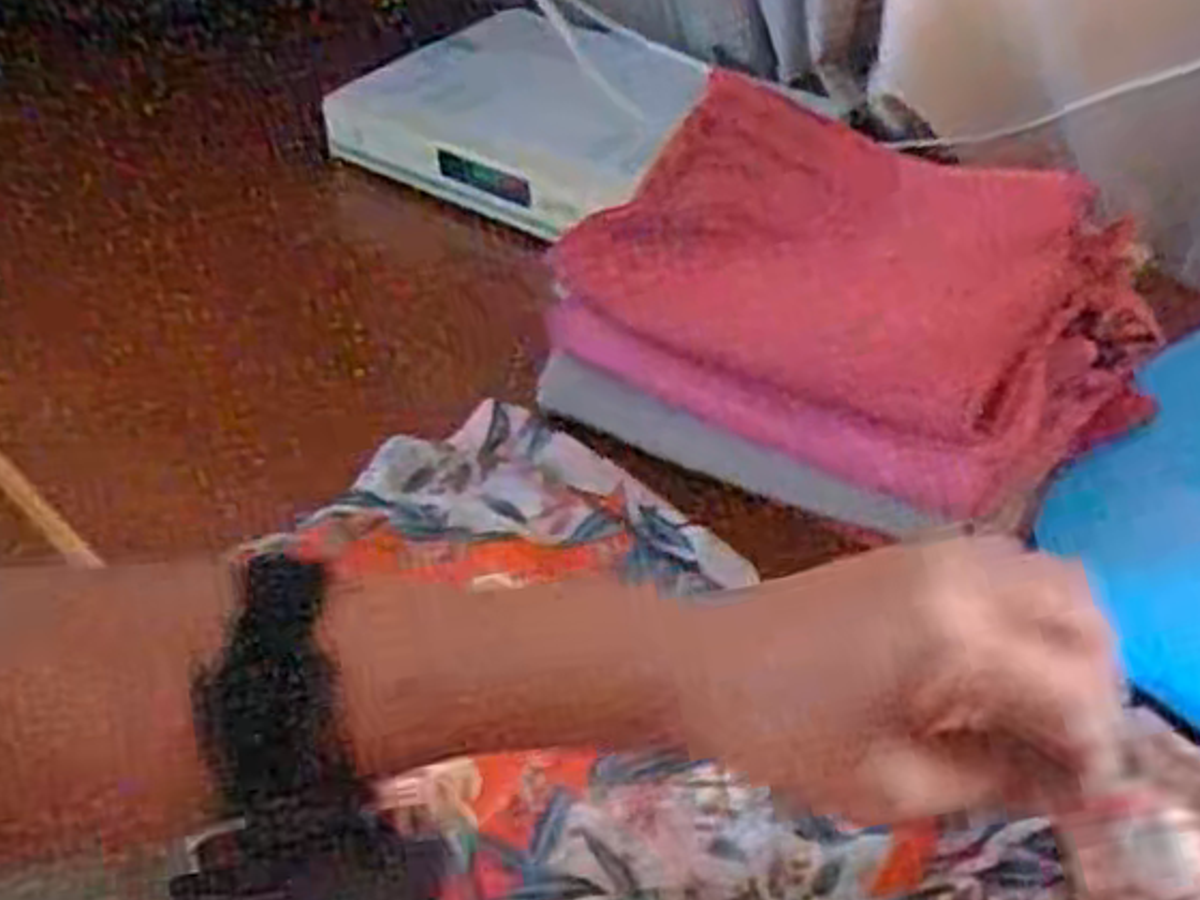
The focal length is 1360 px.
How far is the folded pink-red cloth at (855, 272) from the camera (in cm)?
63.2
